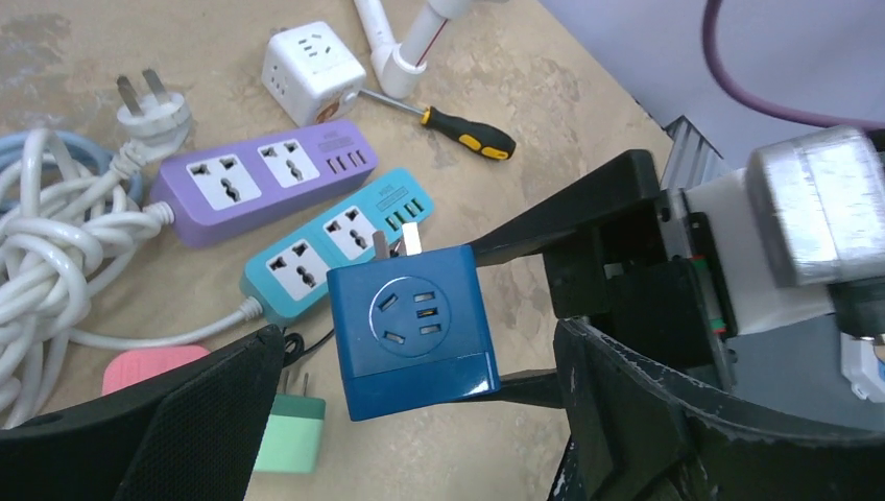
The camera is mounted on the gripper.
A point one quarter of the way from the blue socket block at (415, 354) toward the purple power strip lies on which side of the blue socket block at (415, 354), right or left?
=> left
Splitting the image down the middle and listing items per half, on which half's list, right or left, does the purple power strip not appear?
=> right
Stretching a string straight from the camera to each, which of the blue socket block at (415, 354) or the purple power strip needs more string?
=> the purple power strip
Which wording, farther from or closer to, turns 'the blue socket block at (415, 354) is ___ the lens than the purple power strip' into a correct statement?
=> closer to
